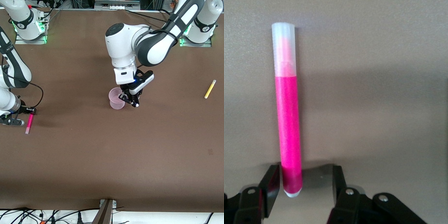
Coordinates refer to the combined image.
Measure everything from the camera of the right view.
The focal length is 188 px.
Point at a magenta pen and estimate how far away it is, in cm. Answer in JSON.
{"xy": [287, 122], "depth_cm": 13.7}
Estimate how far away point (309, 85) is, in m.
0.142
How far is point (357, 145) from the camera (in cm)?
15.2
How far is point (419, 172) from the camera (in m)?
0.156
